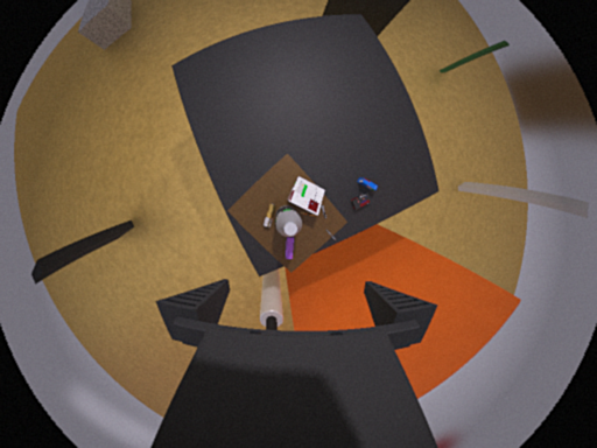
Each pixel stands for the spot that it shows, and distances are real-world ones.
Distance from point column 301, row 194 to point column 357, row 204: 8in
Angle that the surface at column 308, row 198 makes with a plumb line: 51°
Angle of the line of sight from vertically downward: 15°
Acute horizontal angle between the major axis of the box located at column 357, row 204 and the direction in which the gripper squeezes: 27°
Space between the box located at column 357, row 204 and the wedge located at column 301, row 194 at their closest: 4in
